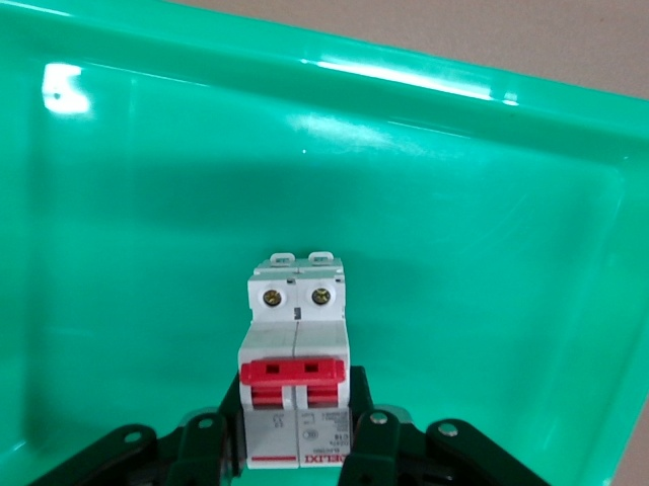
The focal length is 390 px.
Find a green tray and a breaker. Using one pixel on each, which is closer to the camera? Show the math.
Green tray: pixel (184, 144), depth ≈ 18.2 cm
Breaker: pixel (294, 353), depth ≈ 12.7 cm
Compare the depths: 12.7 < 18.2
Answer: breaker
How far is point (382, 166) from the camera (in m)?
0.185
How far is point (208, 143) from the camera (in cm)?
18.2
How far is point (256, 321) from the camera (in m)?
0.145
